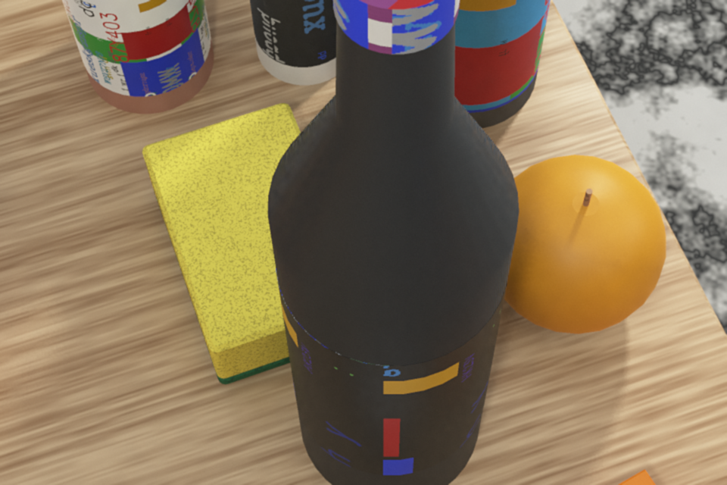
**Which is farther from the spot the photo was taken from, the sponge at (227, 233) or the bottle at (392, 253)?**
sponge

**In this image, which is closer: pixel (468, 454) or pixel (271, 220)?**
pixel (271, 220)

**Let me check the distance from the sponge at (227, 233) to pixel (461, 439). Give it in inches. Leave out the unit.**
5.3

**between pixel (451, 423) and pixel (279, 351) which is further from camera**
pixel (279, 351)

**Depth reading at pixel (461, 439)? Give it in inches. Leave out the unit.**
20.4

